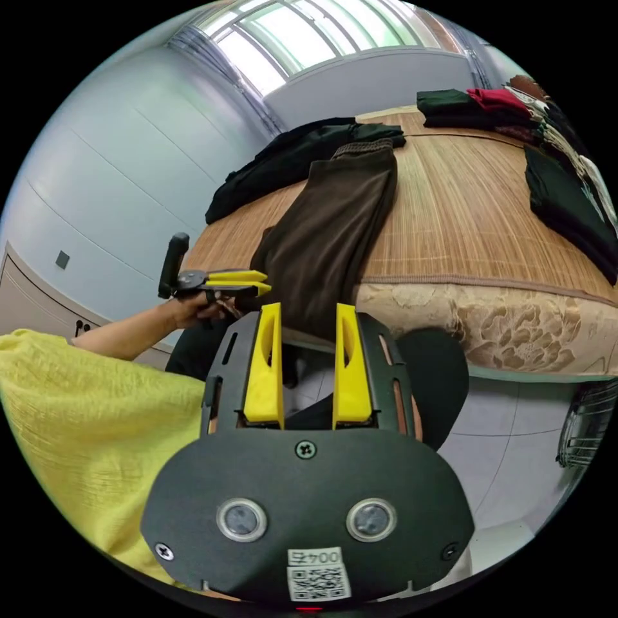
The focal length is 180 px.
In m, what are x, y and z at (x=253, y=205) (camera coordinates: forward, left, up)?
(0.738, 0.274, 0.522)

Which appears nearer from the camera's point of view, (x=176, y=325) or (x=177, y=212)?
(x=176, y=325)

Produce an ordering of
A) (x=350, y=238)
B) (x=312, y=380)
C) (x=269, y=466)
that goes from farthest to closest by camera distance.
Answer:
(x=312, y=380) > (x=350, y=238) > (x=269, y=466)

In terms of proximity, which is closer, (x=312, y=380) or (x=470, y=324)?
(x=470, y=324)

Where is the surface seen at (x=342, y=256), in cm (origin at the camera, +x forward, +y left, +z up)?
(29.8, -5.5, 10.0)

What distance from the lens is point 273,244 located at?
40.4 cm

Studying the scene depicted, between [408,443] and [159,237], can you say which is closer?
[408,443]

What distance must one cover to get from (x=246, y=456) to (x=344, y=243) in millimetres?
331

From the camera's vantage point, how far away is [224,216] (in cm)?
84.5

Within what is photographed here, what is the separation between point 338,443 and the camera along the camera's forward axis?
0.045 m

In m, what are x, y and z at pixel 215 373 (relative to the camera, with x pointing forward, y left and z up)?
(0.073, 0.044, -0.027)

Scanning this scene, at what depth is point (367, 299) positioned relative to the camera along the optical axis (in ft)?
0.941

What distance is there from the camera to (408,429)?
54mm

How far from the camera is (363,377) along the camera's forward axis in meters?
0.072

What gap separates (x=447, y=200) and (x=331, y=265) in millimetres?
307

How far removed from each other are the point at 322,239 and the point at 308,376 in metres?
0.747

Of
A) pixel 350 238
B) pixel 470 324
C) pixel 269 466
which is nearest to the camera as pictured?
pixel 269 466

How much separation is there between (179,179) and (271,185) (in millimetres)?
1299

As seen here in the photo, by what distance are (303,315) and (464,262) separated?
11.47 inches

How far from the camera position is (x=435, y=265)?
0.787 ft

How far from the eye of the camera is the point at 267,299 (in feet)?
1.206

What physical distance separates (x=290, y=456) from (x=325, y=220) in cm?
41.2

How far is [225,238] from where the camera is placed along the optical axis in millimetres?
705
